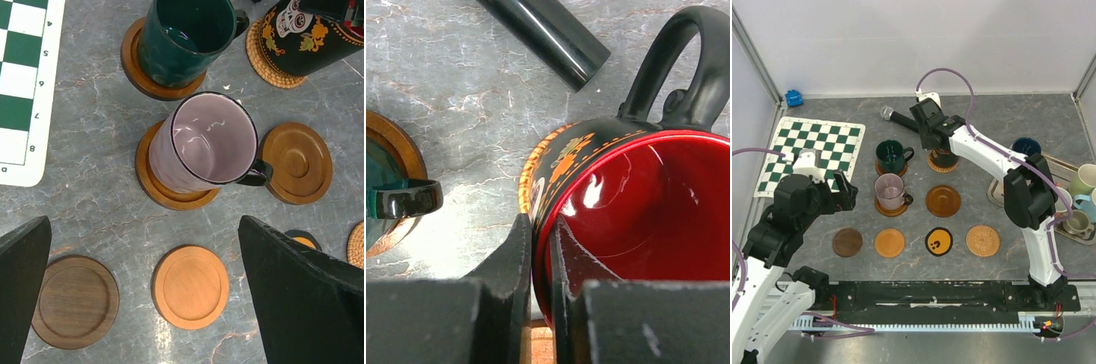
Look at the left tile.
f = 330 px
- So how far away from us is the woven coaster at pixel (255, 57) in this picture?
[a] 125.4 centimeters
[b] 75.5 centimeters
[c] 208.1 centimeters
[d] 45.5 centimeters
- d
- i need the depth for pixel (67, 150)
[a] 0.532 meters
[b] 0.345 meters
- b
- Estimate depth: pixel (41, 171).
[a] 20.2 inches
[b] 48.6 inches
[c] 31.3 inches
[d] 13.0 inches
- d
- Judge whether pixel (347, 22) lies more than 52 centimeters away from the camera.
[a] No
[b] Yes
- a
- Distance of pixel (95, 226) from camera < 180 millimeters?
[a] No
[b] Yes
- a
